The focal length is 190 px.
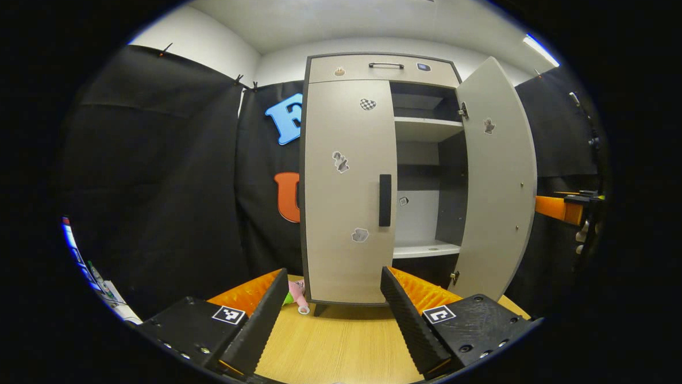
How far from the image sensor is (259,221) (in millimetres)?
959

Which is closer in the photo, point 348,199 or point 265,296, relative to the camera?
point 265,296

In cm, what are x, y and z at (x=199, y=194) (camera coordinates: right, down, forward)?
(-67.4, 1.1, 68.6)

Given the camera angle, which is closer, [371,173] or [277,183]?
[371,173]

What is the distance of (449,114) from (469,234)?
1.483 feet

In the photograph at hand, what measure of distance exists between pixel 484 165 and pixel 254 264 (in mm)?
1249

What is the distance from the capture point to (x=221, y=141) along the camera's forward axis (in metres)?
0.79

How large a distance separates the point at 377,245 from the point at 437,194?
0.42 metres

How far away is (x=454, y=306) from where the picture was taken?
6.5cm

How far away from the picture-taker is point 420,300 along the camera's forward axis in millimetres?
88

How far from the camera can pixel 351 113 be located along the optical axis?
46.2cm

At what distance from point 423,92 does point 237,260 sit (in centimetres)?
126.7

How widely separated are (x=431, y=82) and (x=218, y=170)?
1.02 metres

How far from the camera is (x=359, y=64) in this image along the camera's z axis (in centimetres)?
45.2

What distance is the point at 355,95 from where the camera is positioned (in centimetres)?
45.9

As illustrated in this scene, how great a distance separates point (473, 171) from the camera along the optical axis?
0.42 m

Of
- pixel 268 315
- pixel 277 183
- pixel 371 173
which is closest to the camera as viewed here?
pixel 268 315

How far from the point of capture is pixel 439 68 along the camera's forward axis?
41.3 centimetres

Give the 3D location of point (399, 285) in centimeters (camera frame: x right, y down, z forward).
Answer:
(4.3, 7.7, 11.3)

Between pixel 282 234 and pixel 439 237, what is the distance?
0.79 meters

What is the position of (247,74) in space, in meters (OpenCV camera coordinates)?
(-0.781, -1.119, 1.091)

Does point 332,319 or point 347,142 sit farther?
point 332,319

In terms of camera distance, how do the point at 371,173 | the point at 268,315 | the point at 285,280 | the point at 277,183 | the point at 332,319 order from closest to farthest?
the point at 268,315, the point at 285,280, the point at 371,173, the point at 332,319, the point at 277,183
